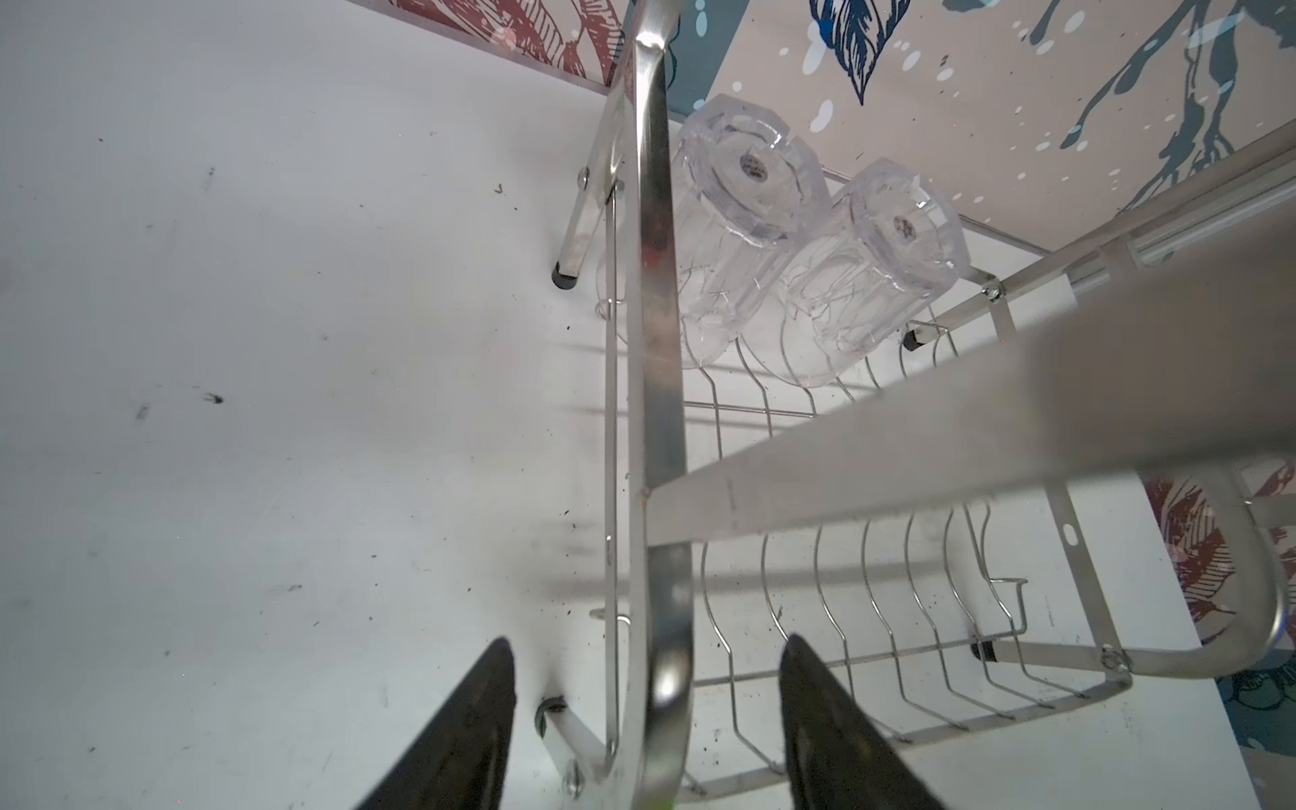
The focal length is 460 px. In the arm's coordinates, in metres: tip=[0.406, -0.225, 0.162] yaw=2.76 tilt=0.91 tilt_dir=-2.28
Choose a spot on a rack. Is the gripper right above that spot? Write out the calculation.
Rack: pixel (1019, 417)
Going straight down, the gripper lands at: (637, 656)
Offset right in the image: about 0.002 m
Offset up in the image: about 0.025 m
Image right, in the arm's axes = (cos(yaw), sin(yaw)) = (cos(2.76), sin(2.76)) = (-0.928, 0.372)
Image up, in the arm's axes = (-sin(yaw), cos(yaw)) = (-0.372, -0.928)
Move = offset right * image right + offset up * image up = 0.002 * (-0.928, 0.372) + 0.025 * (-0.372, -0.928) = (-0.011, -0.022) m
Target = tip + move = (0.406, -0.225) + (-0.011, -0.022) = (0.395, -0.247) m
Length of the move = sqrt((-0.011)^2 + (-0.022)^2) = 0.025 m
Lined up (within 0.02 m)? 0.025 >= 0.02, so no
